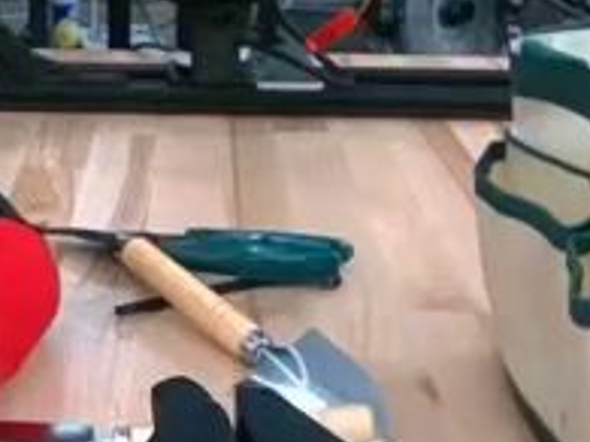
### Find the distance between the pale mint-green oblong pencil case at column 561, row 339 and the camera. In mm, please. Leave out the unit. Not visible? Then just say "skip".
skip

### Determine the distance from the spot at pixel column 155, row 128 to the spot at pixel column 49, row 204. In mm, please. Leave out the unit.
146

### Locate the wooden-handled trowel with one point. Not visible? Then just say "skip".
column 234, row 340

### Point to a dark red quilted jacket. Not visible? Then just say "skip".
skip

